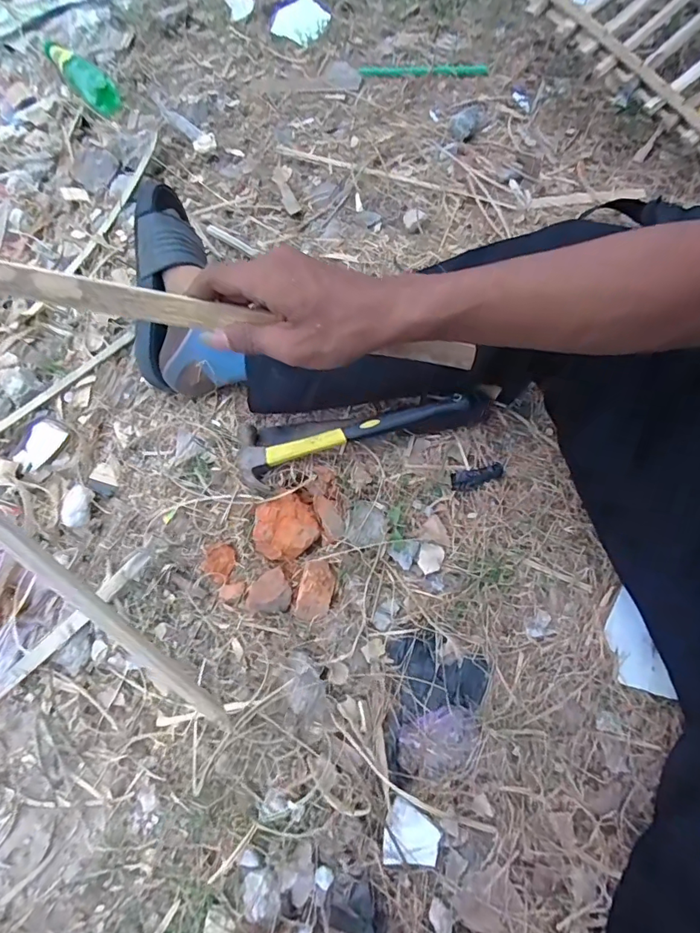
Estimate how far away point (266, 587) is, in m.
0.49
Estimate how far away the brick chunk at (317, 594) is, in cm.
49.4
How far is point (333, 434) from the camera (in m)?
0.49
